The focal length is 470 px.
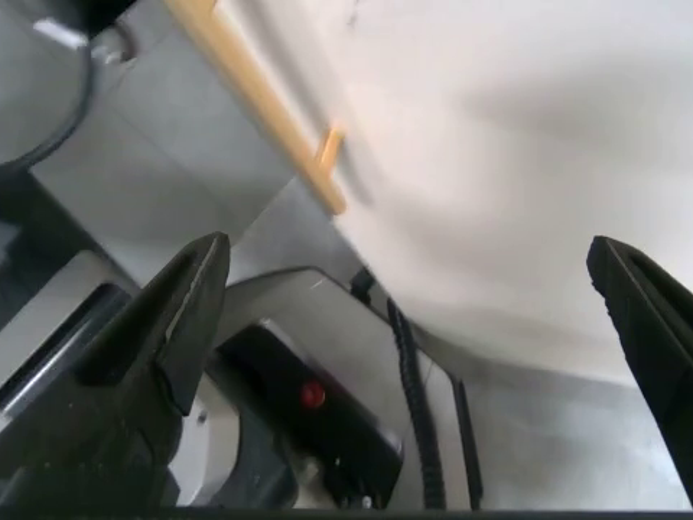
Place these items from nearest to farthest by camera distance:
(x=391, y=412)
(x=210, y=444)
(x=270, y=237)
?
(x=210, y=444)
(x=391, y=412)
(x=270, y=237)

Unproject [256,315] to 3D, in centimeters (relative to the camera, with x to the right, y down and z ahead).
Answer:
(-13.8, 8.6, 74.1)

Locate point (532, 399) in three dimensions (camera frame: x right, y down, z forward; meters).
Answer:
(0.283, 0.212, 0.701)

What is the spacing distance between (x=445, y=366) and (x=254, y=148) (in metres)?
0.536

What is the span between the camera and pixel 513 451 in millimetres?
698

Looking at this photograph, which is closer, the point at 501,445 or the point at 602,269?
the point at 602,269

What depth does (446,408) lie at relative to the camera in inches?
29.29

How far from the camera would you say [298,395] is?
2.203 ft

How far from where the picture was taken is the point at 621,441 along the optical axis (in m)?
0.631

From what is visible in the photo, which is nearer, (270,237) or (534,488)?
(534,488)

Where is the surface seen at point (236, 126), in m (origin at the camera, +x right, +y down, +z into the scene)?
(-0.197, -0.241, 0.866)

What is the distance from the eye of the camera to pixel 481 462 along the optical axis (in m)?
0.707

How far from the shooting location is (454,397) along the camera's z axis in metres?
0.749

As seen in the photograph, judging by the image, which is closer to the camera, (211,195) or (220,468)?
(220,468)

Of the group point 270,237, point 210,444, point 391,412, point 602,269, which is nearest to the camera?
point 602,269

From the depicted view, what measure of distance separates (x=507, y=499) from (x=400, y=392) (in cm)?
21.9

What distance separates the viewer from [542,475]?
0.675m

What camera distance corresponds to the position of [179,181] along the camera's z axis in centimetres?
86.7

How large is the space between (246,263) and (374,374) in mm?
408

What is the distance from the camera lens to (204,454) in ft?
1.687

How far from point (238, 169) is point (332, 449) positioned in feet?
1.801

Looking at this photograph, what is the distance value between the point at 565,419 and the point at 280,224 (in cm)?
63.2

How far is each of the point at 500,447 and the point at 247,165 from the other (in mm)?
672
